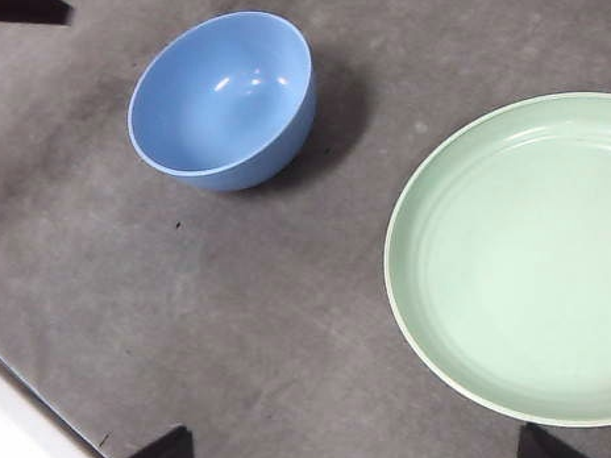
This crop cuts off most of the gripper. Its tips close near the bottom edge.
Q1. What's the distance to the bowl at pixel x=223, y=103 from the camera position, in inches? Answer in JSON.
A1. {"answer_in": 17.8}

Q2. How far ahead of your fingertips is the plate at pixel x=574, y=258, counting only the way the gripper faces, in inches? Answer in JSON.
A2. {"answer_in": 8.7}

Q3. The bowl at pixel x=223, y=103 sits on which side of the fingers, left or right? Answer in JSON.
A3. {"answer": "left"}

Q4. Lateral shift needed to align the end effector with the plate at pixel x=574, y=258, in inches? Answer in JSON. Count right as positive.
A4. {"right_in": 4.9}

